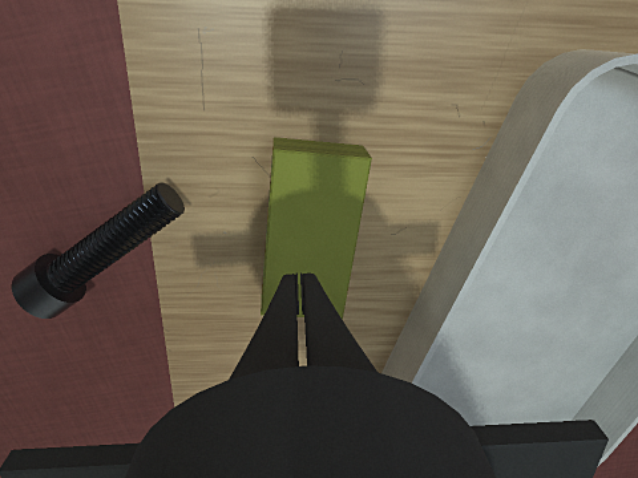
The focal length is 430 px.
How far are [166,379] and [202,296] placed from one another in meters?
0.073

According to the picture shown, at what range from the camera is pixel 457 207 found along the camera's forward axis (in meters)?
0.252

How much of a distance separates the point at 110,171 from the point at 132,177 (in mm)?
11

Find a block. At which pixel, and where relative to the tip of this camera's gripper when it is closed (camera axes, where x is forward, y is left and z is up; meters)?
(314, 215), offset (0.044, -0.006, 0.027)

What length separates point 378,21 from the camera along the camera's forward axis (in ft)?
0.669

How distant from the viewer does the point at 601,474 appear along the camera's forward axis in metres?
0.381

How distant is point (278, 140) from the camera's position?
21.8 cm

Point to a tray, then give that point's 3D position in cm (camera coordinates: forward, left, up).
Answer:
[582,250], at (26.9, -16.1, -0.7)

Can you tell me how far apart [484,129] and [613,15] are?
0.249 ft

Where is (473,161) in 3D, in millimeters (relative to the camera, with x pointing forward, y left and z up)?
(240, -85, 43)

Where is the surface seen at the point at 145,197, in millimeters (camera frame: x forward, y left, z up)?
(213, 87, 21)

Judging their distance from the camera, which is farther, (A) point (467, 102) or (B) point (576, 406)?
(B) point (576, 406)

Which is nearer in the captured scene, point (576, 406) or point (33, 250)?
point (33, 250)

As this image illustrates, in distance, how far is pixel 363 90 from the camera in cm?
21.7

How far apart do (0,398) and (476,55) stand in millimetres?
360

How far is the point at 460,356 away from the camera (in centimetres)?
30.0

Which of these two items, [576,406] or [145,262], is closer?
[145,262]

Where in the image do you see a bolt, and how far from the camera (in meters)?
(93, 254), 0.216 meters

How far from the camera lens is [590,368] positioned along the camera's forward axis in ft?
1.037

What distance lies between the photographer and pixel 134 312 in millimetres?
264
